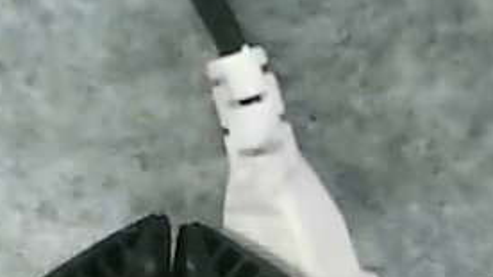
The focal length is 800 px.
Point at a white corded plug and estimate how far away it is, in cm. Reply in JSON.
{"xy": [281, 211], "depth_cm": 11.3}
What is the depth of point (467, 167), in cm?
12.2
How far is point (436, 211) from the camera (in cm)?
12.5
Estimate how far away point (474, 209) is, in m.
0.124
